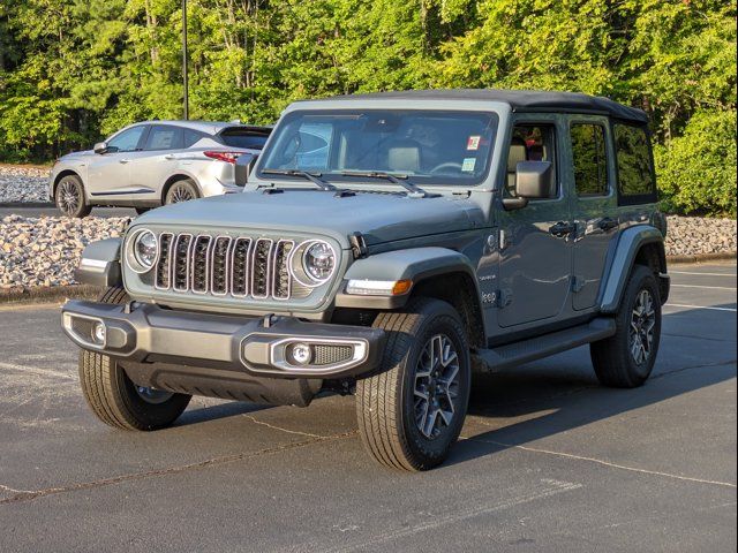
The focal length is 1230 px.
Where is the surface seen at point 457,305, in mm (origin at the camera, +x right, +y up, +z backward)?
(460, -153, -6441)

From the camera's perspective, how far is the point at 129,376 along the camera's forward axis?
6.17 meters

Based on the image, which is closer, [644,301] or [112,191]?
[644,301]

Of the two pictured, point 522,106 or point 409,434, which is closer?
point 409,434

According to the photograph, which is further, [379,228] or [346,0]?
[346,0]

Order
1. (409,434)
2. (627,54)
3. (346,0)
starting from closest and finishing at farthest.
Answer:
(409,434)
(627,54)
(346,0)

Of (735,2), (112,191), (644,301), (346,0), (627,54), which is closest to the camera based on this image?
(735,2)

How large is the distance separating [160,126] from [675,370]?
42.7ft

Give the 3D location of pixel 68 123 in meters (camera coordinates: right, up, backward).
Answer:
(-15.11, 7.69, -62.09)

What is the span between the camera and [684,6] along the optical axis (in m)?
27.9

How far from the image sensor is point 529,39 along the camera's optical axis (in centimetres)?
2948

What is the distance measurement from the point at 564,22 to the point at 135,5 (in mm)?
24816

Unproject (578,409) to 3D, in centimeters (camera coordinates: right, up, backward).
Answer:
(128, -81, -753)

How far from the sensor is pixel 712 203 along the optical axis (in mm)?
19172

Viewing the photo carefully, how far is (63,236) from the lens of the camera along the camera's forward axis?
16125 millimetres

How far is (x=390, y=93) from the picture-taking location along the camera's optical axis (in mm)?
7410

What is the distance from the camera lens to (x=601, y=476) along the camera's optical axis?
19.1 feet

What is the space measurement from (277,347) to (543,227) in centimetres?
230

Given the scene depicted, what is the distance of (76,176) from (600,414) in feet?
51.1

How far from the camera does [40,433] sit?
21.9 feet

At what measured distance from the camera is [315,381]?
5.65 meters

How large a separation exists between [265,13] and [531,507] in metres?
41.9

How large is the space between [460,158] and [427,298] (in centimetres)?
122
